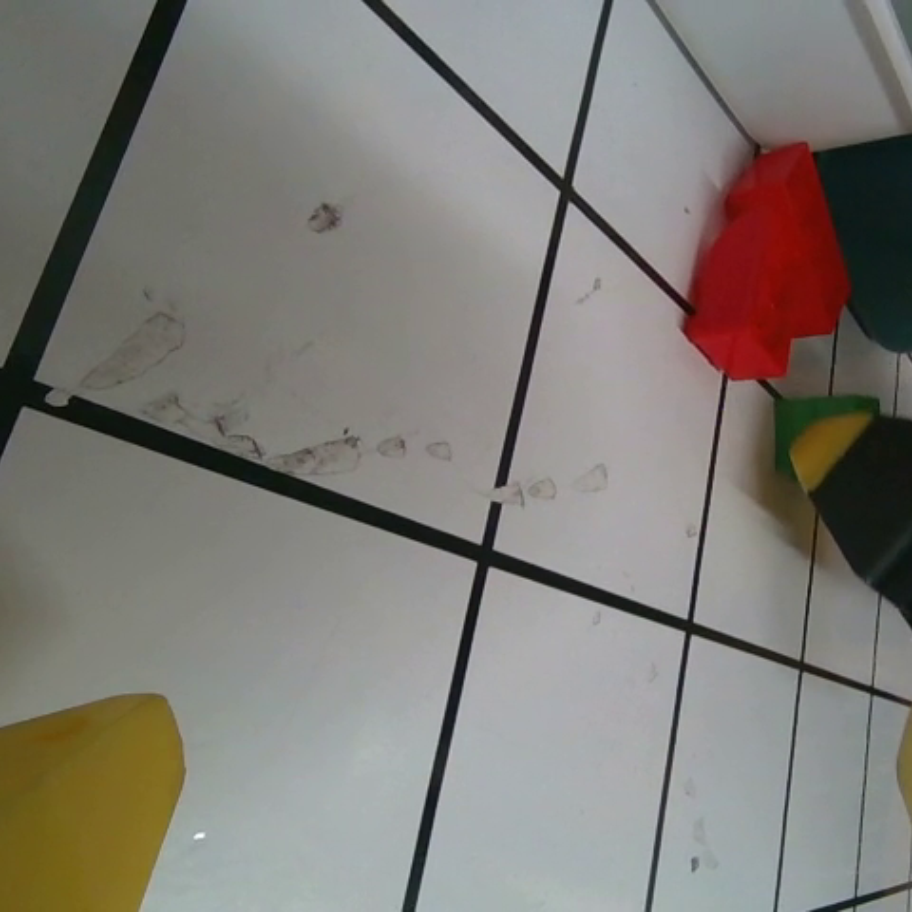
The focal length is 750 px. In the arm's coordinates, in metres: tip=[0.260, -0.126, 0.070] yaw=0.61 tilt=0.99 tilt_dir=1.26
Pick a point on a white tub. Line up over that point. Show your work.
White tub: pixel (825, 75)
Spot straight below the gripper: (269, 667)
Error right in the image ≈ 0.158 m
Error up in the image ≈ 0.165 m
Image right, in the arm's axes = (cos(yaw), sin(yaw)) = (cos(0.61), sin(0.61)) = (0.820, 0.573)
Image up, in the arm's axes = (-sin(yaw), cos(yaw)) = (-0.573, 0.820)
Move = error right × image right + error up × image up = 0.158 × (0.820, 0.573) + 0.165 × (-0.573, 0.820) = (0.035, 0.226) m
New position = tip + move = (0.260, -0.126) + (0.035, 0.226) = (0.295, 0.100) m
Distance to move = √(0.035² + 0.226²) = 0.229 m
Lined up before moving (within 0.02 m)? 0.229 ≥ 0.02, so no
